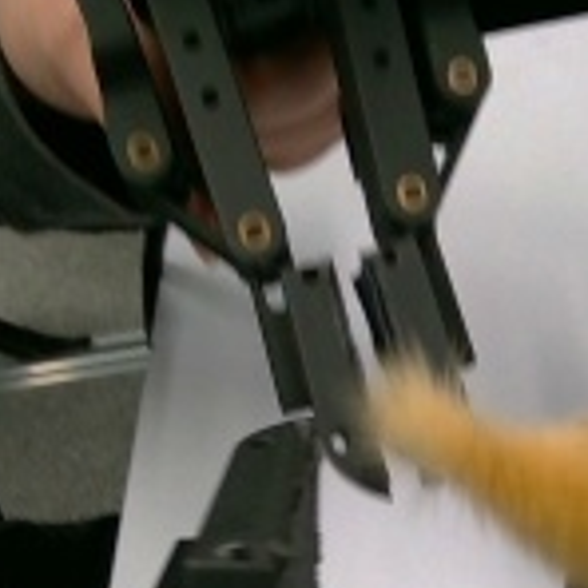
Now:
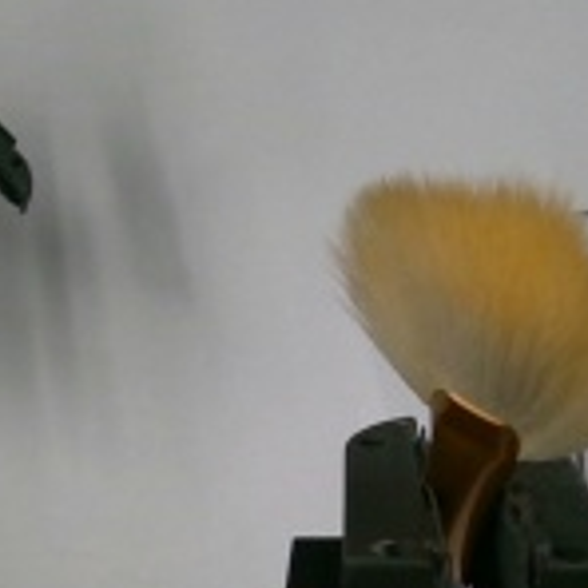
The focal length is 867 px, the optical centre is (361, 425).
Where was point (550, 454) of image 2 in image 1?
moved
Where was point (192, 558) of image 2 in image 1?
out of view
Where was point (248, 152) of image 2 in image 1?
out of view
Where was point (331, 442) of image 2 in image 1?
out of view
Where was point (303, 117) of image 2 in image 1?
out of view
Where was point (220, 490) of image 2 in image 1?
out of view
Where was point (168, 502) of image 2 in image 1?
out of view
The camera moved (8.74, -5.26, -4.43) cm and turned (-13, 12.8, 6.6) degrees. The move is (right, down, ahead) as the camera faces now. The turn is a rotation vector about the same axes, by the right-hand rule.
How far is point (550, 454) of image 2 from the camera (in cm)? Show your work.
Same point in image 1: it moved, so can't triangulate
Depth ≈ 9.9 cm
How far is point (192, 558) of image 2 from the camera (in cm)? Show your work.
Same point in image 1: out of view, so can't triangulate
Depth ≈ 31.4 cm
